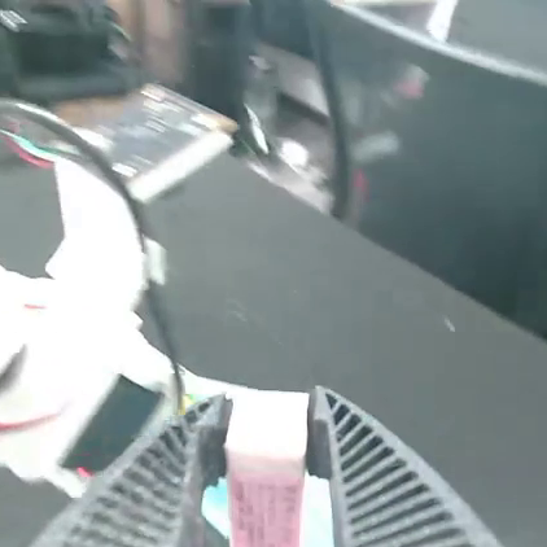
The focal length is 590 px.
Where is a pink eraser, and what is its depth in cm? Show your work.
Location: (267, 525)
Edges: (228, 499), (301, 503)
Apparent size = √((301 - 228)² + (503 - 499)²) = 73 px
Real size ≈ 1.6 cm
Depth = focal length × real size / apparent size = 590 × 1.6 / 73 = 12.9 cm
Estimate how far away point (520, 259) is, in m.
0.680
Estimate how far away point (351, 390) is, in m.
0.427
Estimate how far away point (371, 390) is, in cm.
42.9
